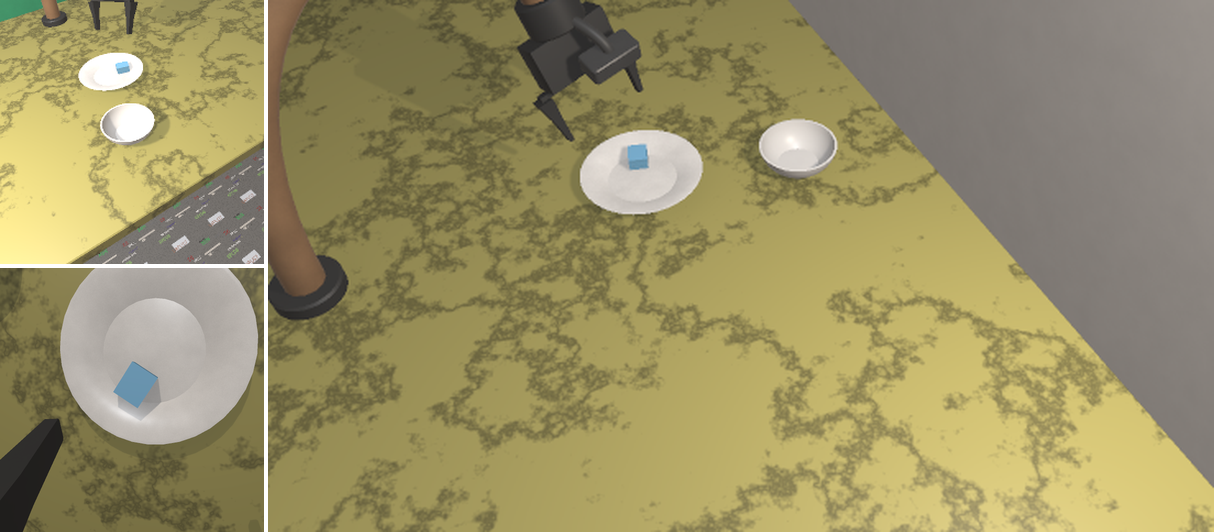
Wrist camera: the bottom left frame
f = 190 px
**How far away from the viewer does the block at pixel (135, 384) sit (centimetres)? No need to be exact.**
16 cm

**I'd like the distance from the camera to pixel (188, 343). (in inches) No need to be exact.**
7 in

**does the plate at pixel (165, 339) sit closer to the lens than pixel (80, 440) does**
Yes

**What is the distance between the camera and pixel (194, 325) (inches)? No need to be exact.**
6 in

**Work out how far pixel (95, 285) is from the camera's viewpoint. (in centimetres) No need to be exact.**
16 cm

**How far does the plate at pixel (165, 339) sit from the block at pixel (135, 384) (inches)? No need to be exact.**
2 in

